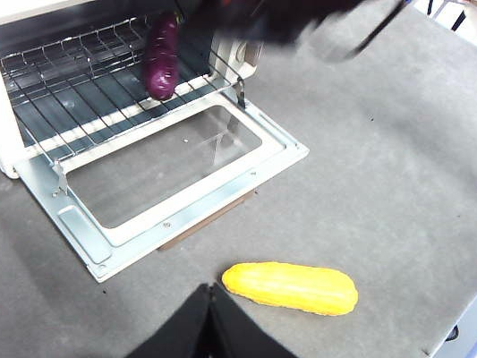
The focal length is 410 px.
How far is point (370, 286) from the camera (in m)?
0.450
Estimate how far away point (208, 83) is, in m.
0.542
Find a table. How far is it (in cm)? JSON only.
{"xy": [381, 179], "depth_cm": 54.6}
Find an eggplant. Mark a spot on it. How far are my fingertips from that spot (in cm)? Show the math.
Where the fingertips would meet: at (212, 312), depth ≈ 12.3 cm
Eggplant: at (162, 58), depth ≈ 48.3 cm
Forward = object depth − fingertip depth = 48.3 − 12.3 = 36.0 cm
Right of the fingertips ≈ -5.6 cm
Down from the fingertips ≈ -21.6 cm
Straight-line distance = √(forward² + right² + down²) = √(36.0² + (-5.6)² + (-21.6)²) = 42.4 cm
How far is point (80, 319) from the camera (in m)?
0.384
